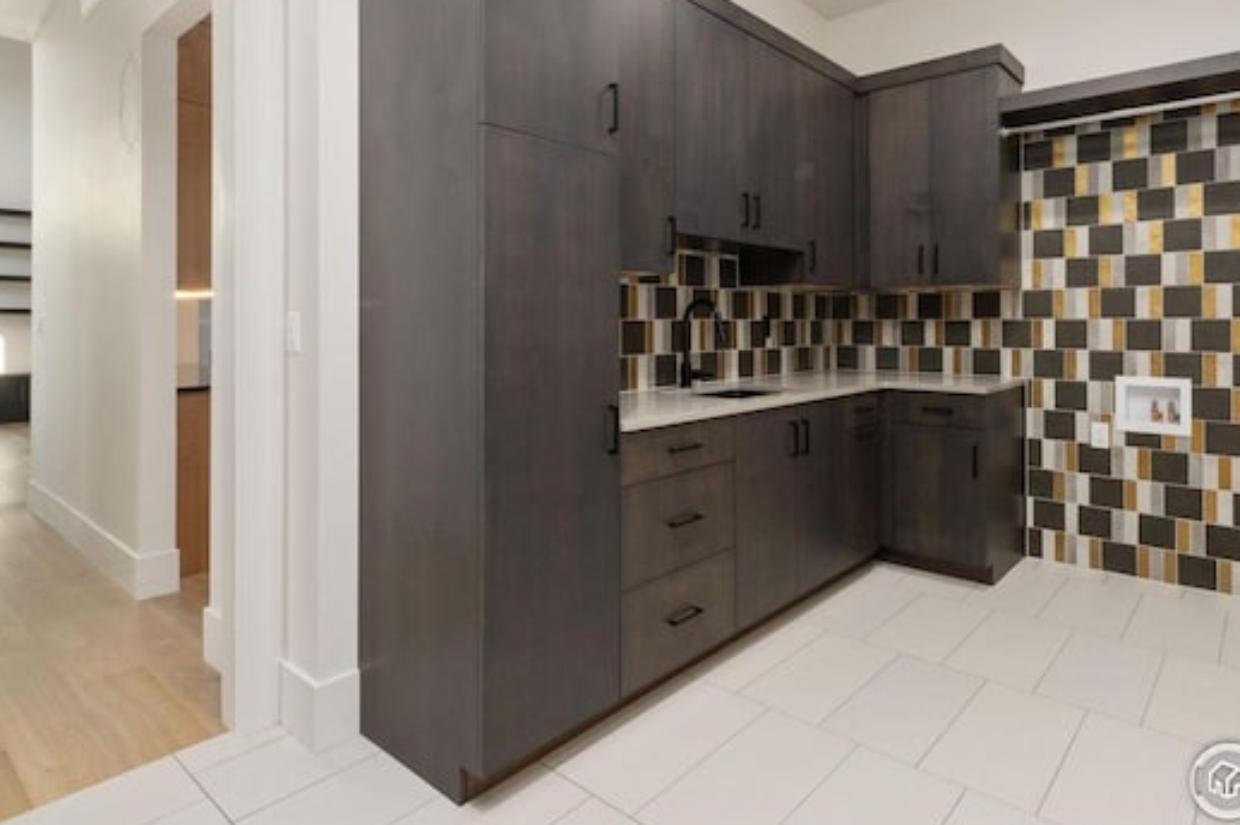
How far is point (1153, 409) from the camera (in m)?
3.168
